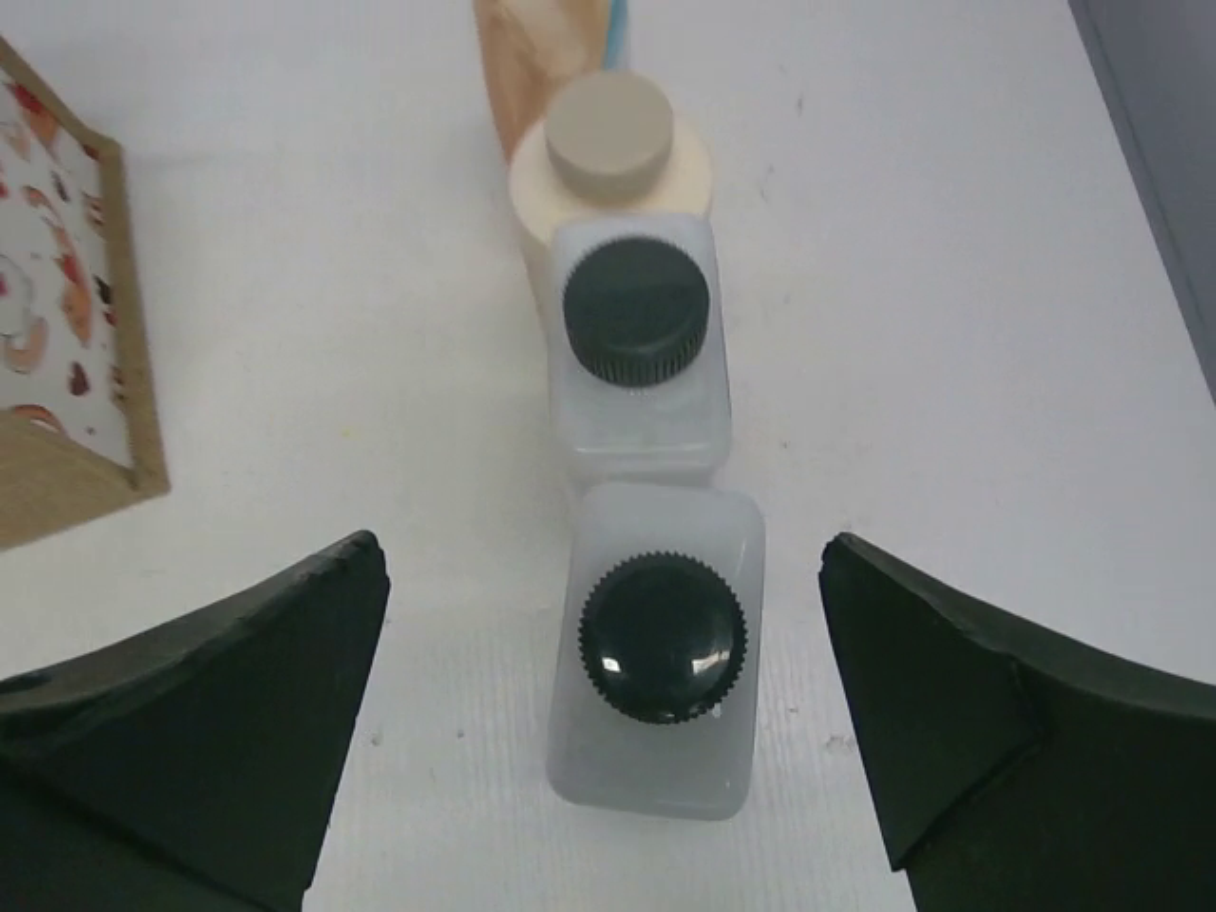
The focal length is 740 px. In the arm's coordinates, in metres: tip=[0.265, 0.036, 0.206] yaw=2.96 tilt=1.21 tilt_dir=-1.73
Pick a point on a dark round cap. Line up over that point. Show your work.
Dark round cap: pixel (660, 631)
Where the gripper would land: (609, 570)
Gap right in the picture ≈ 0.012 m
Gap up in the picture ≈ -0.016 m
Picture right, in the arm's axes = (cos(yaw), sin(yaw)) = (cos(2.96), sin(2.96)) = (-0.984, 0.181)
Picture up, in the arm's axes = (-sin(yaw), cos(yaw)) = (-0.181, -0.984)
Move = gap right × picture right + gap up × picture up = 0.012 × (-0.984, 0.181) + (-0.016) × (-0.181, -0.984) = (-0.009, 0.018) m
Target = tip + move = (0.265, 0.036) + (-0.009, 0.018) = (0.256, 0.054) m
Distance to move = √((-0.009)² + 0.018²) = 0.02012 m
Lined up before moving (within 0.02 m)? 0.02012 ≥ 0.02, so no
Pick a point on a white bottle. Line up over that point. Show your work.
White bottle: pixel (652, 717)
Where the gripper would land: (609, 570)
Gap right in the picture ≈ 0.010 m
Gap up in the picture ≈ -0.032 m
Picture right, in the arm's axes = (cos(yaw), sin(yaw)) = (cos(2.96), sin(2.96)) = (-0.984, 0.181)
Picture up, in the arm's axes = (-sin(yaw), cos(yaw)) = (-0.181, -0.984)
Move = gap right × picture right + gap up × picture up = 0.010 × (-0.984, 0.181) + (-0.032) × (-0.181, -0.984) = (-0.004, 0.033) m
Target = tip + move = (0.265, 0.036) + (-0.004, 0.033) = (0.261, 0.069) m
Distance to move = √((-0.004)² + 0.033²) = 0.033 m
Lined up before moving (within 0.02 m)? 0.033 ≥ 0.02, so no
